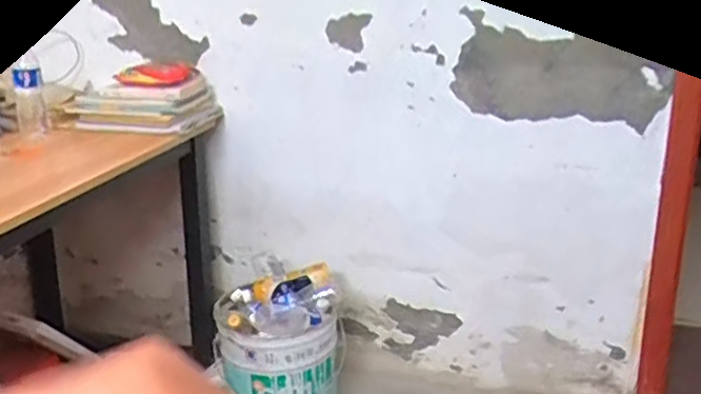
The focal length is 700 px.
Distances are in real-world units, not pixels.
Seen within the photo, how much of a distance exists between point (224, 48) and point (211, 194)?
1.323 ft

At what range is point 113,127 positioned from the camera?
1.591 m

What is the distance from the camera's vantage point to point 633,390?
179.3cm

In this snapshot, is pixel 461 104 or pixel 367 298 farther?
pixel 367 298

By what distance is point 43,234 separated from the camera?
1.992m

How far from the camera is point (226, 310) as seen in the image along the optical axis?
165.0 cm

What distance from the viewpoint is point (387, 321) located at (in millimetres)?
1860

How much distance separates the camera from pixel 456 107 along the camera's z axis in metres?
1.575

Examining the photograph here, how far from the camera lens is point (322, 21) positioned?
1632 mm

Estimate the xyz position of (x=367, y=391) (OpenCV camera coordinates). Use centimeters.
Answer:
(4.5, 50.0, 179.7)

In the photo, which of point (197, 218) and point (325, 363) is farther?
point (197, 218)

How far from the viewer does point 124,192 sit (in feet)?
6.252

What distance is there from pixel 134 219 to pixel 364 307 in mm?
686

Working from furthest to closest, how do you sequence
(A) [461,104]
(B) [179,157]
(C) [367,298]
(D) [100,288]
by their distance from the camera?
1. (D) [100,288]
2. (C) [367,298]
3. (B) [179,157]
4. (A) [461,104]

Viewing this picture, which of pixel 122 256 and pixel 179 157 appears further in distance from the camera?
pixel 122 256

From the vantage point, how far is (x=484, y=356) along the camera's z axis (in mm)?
1815

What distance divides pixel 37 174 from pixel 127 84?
0.285 m

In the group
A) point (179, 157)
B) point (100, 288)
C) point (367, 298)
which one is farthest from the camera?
point (100, 288)

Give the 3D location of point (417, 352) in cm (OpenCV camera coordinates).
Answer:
(17.7, 41.2, 185.3)

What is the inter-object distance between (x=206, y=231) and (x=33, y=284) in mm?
524

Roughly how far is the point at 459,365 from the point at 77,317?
1.214 m

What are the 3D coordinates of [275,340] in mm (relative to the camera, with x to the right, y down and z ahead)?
(-167, 318, 1548)

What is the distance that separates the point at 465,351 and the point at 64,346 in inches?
40.79
